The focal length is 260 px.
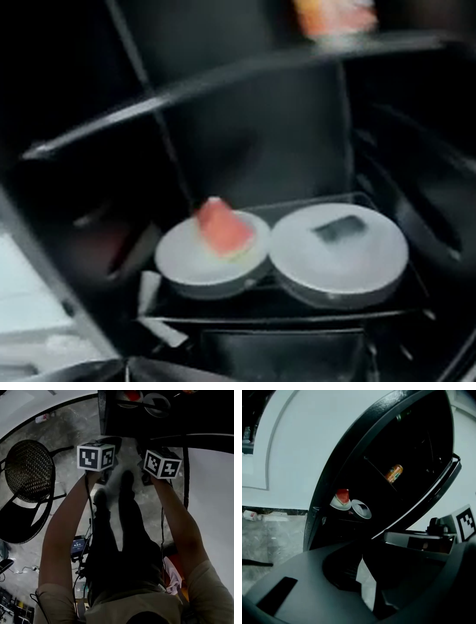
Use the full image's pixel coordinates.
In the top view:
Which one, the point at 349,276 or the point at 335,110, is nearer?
the point at 349,276

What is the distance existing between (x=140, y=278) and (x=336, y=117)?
0.324m

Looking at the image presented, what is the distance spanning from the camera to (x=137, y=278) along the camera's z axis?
0.264 meters

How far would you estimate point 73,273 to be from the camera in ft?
0.572

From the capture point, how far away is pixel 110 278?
8.62 inches

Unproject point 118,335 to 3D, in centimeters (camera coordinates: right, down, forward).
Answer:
(-10.8, 14.4, 21.6)

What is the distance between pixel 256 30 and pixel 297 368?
54.9 cm

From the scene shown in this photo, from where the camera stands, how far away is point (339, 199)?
41.7cm

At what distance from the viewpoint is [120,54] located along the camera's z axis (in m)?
0.292

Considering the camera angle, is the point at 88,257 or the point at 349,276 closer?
the point at 88,257

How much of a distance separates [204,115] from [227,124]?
3.3cm

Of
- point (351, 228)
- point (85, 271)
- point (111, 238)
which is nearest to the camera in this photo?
point (85, 271)

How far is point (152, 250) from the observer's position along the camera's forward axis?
1.018ft

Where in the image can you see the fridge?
(80,16)

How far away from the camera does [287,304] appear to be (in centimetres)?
25.9

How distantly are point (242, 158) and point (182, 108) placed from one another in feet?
0.369

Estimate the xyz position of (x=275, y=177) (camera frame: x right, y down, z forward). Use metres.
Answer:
(0.056, -0.019, 0.414)

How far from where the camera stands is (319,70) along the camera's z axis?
0.344m
